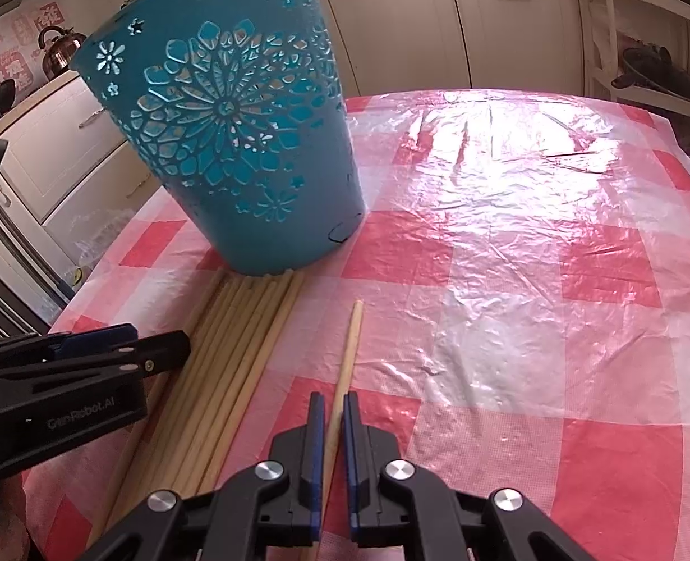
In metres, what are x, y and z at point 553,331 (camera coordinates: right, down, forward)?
(0.087, 0.019, 0.124)

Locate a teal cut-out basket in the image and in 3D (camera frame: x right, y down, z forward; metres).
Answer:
(245, 156), at (-0.042, -0.054, 0.138)

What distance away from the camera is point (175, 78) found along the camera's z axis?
10.3 centimetres

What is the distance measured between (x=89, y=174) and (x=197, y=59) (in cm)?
117.8

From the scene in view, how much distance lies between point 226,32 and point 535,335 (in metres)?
0.168

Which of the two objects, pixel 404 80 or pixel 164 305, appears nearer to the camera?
pixel 164 305

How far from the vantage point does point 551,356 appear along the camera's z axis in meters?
0.117

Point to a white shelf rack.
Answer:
[668, 101]

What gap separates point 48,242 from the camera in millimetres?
774

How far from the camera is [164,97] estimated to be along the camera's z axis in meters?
0.108

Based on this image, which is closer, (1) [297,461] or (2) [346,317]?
(1) [297,461]

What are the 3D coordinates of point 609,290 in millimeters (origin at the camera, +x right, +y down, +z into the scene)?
(123, 1, 126)

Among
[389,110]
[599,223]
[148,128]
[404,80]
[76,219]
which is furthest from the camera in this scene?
[404,80]

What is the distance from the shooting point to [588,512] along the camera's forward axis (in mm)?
72

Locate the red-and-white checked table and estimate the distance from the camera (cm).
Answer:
(560, 279), 13.9 cm

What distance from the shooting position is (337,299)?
17.0cm

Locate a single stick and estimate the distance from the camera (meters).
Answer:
(352, 340), 0.150 meters

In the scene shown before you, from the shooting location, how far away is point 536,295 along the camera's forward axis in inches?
5.45

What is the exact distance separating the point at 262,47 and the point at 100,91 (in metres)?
0.074

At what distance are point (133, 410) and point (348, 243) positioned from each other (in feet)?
0.461

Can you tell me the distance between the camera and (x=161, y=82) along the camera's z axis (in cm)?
10.2
